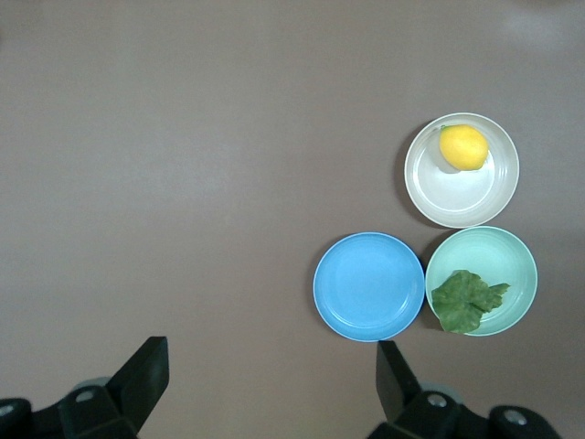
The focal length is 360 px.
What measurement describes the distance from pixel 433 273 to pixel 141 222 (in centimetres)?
53.8

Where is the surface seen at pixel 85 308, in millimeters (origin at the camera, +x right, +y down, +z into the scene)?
(-395, 160, 661)

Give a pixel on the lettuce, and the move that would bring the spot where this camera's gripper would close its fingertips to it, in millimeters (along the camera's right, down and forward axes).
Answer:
(463, 299), offset (313, 74, 469)

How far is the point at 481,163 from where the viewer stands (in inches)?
22.54

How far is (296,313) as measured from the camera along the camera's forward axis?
656 mm

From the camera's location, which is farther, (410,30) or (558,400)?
(558,400)

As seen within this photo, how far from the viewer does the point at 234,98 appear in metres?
0.63

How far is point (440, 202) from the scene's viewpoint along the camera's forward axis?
0.63m

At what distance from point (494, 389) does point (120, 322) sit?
71.3 cm

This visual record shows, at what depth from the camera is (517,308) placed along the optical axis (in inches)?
24.74

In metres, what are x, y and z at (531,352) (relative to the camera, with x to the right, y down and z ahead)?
(0.438, 0.240, 0.651)

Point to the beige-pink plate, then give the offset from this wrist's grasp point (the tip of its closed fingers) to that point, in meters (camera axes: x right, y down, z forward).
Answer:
(462, 194), offset (0.306, -0.114, 0.462)

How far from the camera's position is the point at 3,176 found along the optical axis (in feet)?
2.12

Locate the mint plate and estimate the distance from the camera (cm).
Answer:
(503,256), 63.3 cm

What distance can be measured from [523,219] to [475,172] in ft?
0.41

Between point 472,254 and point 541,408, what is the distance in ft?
1.06

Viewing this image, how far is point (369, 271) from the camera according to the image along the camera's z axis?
2.106 feet

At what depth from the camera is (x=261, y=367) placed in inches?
26.14

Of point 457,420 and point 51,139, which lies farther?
point 51,139

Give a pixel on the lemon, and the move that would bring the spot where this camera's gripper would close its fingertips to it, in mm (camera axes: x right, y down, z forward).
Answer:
(463, 147), offset (280, -184, 401)

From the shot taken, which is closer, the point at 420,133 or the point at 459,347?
the point at 420,133
